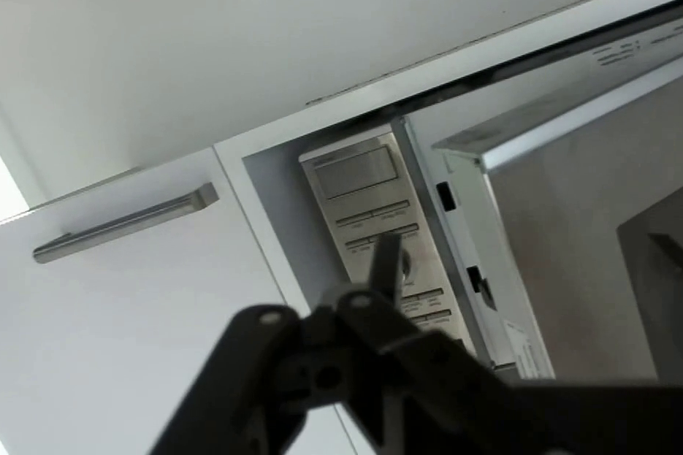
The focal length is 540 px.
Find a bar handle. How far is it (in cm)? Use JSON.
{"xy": [125, 221], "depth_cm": 44.7}
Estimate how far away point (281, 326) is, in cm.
10.8
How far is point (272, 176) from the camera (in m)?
0.466
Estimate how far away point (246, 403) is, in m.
0.088
